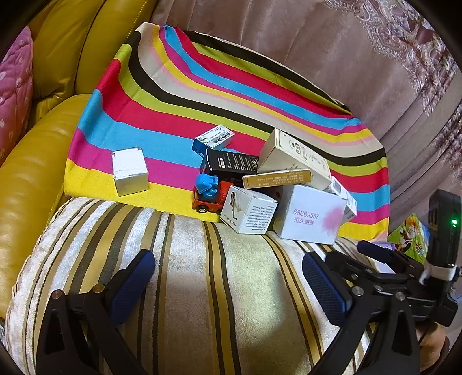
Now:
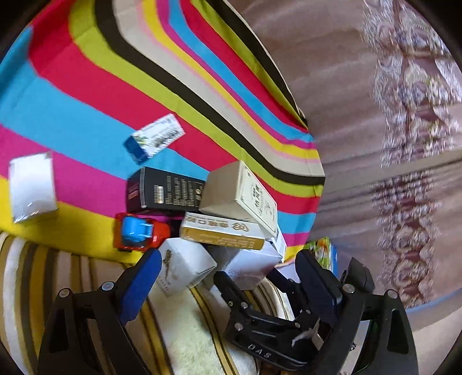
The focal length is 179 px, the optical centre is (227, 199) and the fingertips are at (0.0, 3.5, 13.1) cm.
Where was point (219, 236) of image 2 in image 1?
[272, 177]
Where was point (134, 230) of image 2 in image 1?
[204, 180]
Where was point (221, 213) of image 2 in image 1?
[274, 168]
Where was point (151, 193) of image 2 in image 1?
[215, 162]
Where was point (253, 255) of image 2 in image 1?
[313, 196]
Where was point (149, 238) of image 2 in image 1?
[219, 194]
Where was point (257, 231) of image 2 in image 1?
[304, 169]
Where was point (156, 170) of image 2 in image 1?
[217, 151]
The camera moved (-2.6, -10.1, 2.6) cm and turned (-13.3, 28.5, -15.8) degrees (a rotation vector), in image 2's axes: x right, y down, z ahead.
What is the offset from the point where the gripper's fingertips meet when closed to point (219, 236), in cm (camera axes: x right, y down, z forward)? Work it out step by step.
Same point in image 1: (272, 177)
Lens distortion: small
With the camera's turn undone = (272, 177) rotated by (13.3, -28.5, 15.8) degrees = (193, 134)
Parallax in y = 134 - 236 = -102 px
Pixels from centre = 134 - 199 = -65 px
Depth = (focal length * move down - pixels from centre * move ahead) / parallax = (179 * (-10.1) - (-65) * 2.6) / (-102) = (-1807.9 - (-169)) / (-102) = -1638.9 / (-102) = 16.1 cm
Right of the camera = (x - centre x) * depth / focal length = (219 - 227) * 16.1 / 179 = -0.7 cm
Down from the camera = (y - centre y) * depth / focal length = (236 - 199) * 16.1 / 179 = 3.3 cm
Offset = (right, down, depth) - fingertips = (-0.7, 3.3, 16.1) - (0.0, 3.5, 13.1) = (-0.7, -0.2, 3.0) cm
Would the fingertips close on that exact spot? no
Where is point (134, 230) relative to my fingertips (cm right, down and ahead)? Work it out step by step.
Same point in image 1: (204, 180)
Lens distortion: significant, but it mostly cancels in the depth
With the camera's turn undone = (204, 180) rotated by (13.3, -28.5, 15.8) degrees = (109, 104)
Parallax in y = 104 - 230 = -126 px
Pixels from centre = 104 - 199 = -95 px
Depth = (focal length * move down - pixels from centre * move ahead) / parallax = (179 * (-10.1) - (-95) * 2.6) / (-126) = (-1807.9 - (-247)) / (-126) = -1560.9 / (-126) = 12.4 cm
Right of the camera: about -7.2 cm
Down from the camera: about 2.4 cm
Offset = (right, down, depth) - fingertips = (-7.2, 2.4, 12.4) - (0.0, 3.5, 13.1) = (-7.2, -1.1, -0.7) cm
Would the fingertips close on that exact spot? no
